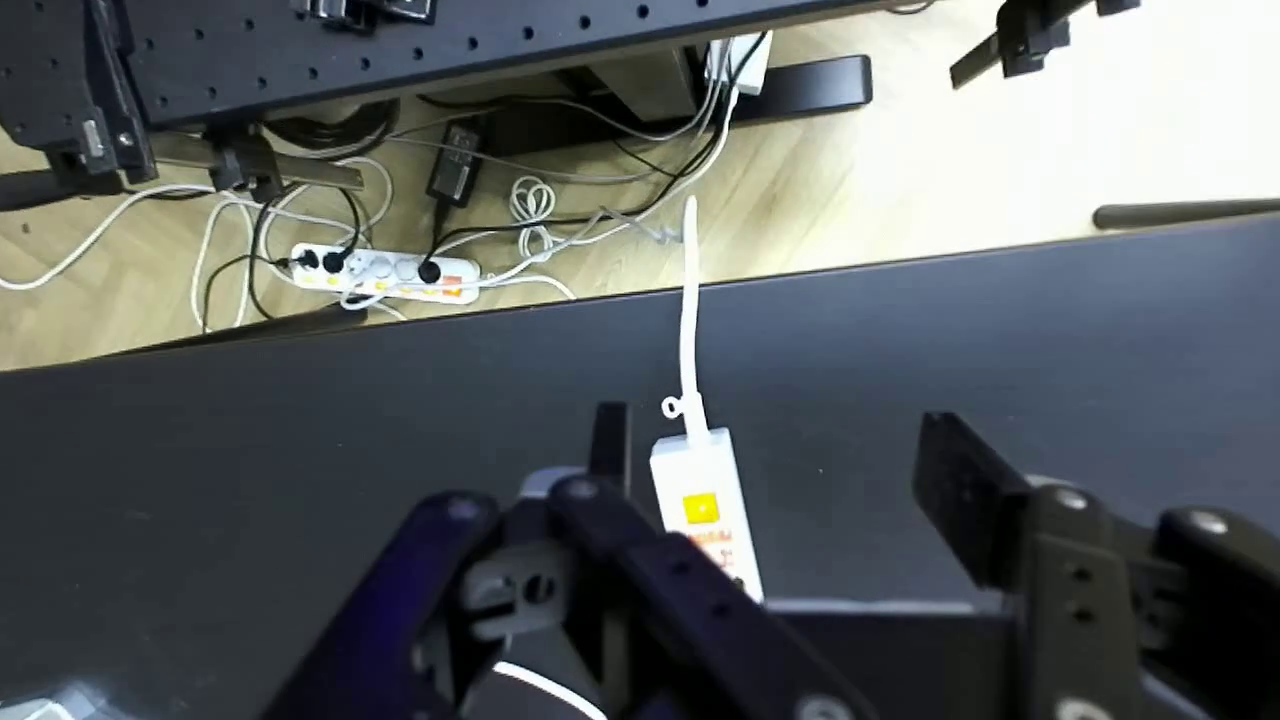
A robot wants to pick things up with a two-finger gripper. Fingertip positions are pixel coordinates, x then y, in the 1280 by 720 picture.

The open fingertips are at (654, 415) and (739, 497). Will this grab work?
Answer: No

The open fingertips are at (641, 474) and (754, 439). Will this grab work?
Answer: Yes

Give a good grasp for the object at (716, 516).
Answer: [[638, 437], [744, 418]]

